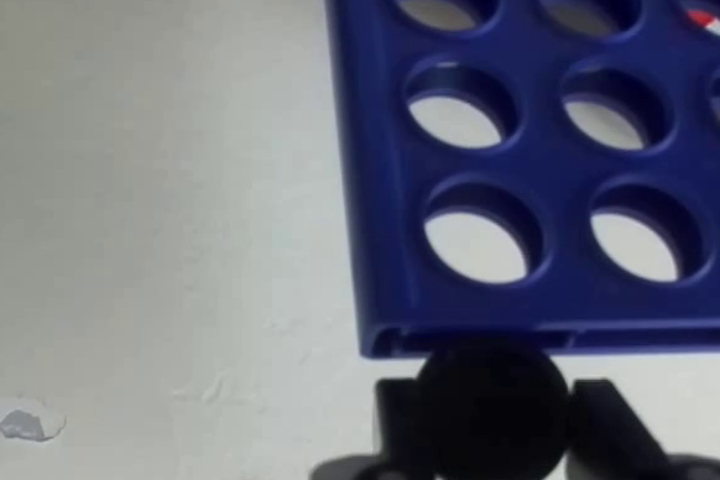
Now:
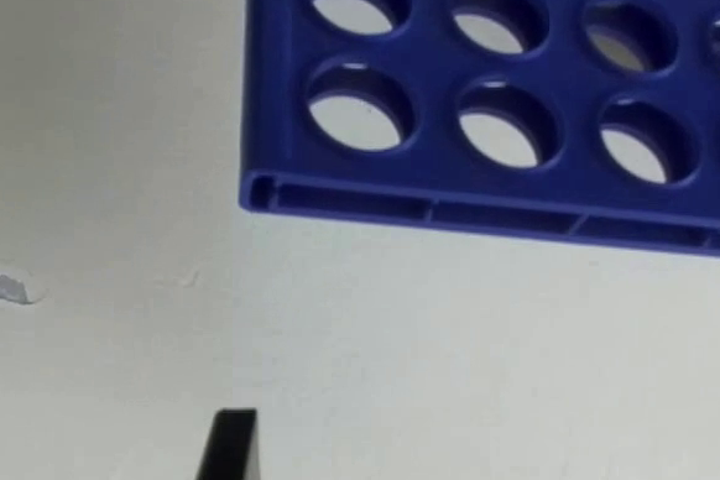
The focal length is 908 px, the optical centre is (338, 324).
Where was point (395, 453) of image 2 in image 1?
out of view
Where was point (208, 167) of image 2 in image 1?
[225, 265]
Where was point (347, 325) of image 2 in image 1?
hidden
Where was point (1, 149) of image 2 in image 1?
[7, 268]
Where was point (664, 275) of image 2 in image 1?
hidden
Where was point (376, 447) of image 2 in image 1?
out of view
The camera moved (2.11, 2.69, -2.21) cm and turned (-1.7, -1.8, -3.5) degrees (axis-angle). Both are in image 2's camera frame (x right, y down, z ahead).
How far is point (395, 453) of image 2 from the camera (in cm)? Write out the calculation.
Same point in image 1: out of view, so can't triangulate
Estimated depth ≈ 35.5 cm
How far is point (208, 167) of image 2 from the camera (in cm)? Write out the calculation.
Same point in image 1: (225, 265)
Lens distortion: small
Corrected for the turn = (225, 265) rotated by (1.7, 1.8, 3.5) degrees = (258, 232)
Disparity in y = 232 − 167 = 65 px
Pixels from centre = 232 − 324 = -92 px
Depth = (focal length × move down − pixels from centre × move ahead) ÷ disparity = (908 × 2.69 − (-92) × (-2.21)) ÷ 65 = (2442.52 − 203.32) ÷ 65 = 2239.2 ÷ 65 = 34.4 cm
